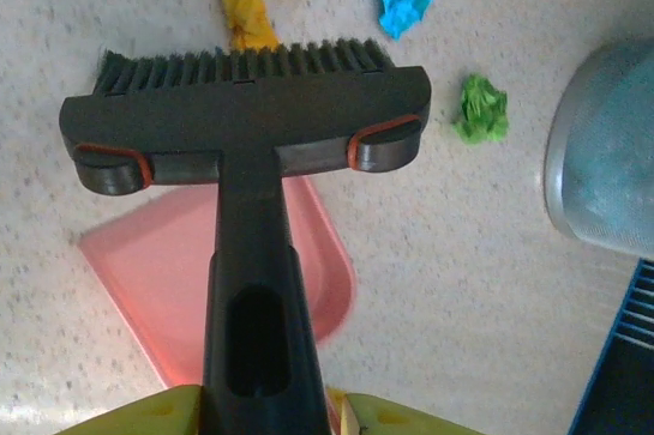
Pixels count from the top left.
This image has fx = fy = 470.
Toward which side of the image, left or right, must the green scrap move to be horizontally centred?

left

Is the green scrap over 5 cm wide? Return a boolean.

false

